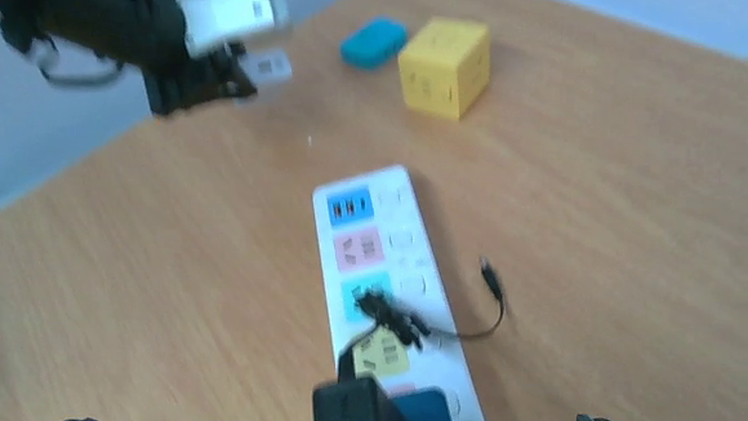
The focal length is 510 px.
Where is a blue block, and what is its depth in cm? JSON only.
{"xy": [377, 43], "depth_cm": 53.6}
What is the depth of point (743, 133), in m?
0.379
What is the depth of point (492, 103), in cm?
46.4
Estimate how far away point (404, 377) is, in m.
0.302
